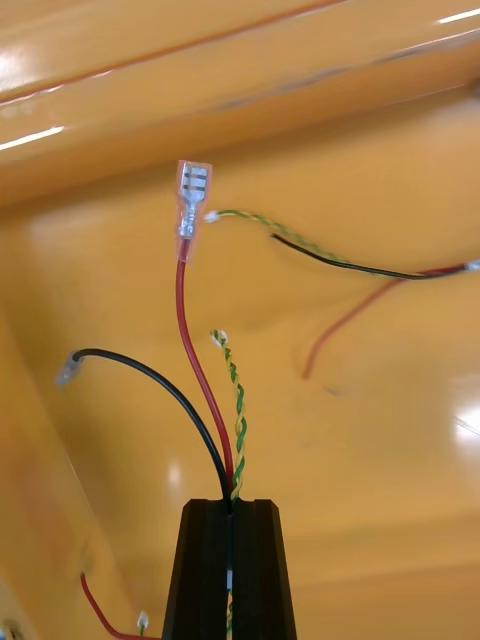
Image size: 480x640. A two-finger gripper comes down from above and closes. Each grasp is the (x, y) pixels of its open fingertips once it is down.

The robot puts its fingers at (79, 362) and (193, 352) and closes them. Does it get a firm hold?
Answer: No

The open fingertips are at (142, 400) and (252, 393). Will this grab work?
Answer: Yes

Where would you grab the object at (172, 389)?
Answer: [[136, 388], [241, 417]]

